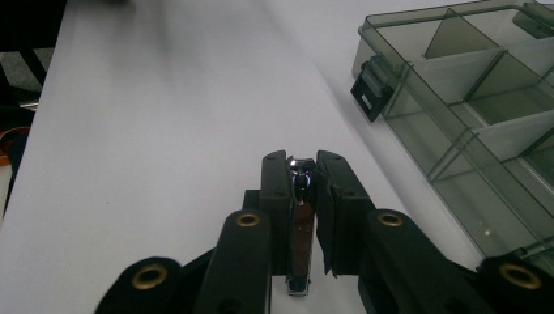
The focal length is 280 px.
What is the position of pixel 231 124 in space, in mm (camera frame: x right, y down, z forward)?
(-27, -20, 175)

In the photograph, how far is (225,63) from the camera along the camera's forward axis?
8.24 inches

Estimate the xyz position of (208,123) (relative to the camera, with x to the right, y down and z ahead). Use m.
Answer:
(-0.042, -0.021, 0.175)

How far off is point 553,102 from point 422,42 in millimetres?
87

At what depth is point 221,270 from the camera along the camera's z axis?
5.4 cm

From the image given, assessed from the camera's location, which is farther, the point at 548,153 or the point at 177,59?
the point at 177,59

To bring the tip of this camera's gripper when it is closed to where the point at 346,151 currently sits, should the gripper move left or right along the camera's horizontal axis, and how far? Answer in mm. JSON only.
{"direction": "right", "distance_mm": 32}

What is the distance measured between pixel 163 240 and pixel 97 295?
3.3 cm

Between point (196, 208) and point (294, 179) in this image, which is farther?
point (196, 208)

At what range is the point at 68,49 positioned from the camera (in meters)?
0.215

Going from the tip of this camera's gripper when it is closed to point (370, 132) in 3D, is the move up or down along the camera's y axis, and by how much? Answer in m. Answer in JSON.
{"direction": "up", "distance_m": 0.024}

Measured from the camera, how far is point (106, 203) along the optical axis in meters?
0.142

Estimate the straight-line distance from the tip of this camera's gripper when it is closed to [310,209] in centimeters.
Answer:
2.0

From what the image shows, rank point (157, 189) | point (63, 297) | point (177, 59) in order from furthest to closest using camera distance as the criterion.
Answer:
point (177, 59) > point (157, 189) > point (63, 297)

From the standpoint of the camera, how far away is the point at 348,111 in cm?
18.5

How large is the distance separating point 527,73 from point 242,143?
0.159 m

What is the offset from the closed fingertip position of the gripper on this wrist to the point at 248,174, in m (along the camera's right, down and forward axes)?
(-0.024, 0.001, 0.042)

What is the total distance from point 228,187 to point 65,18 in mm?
222

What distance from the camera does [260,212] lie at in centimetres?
7.3

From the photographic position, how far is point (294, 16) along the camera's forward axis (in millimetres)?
252

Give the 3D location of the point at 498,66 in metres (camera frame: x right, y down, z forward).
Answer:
(0.130, -0.053, 0.164)

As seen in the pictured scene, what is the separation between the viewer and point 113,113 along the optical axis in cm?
17.8

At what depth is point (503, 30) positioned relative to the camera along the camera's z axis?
21.1cm

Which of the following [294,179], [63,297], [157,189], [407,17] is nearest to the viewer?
[294,179]

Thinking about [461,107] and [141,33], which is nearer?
[461,107]

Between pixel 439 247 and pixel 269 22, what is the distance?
21.1 centimetres

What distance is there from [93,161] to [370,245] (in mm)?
154
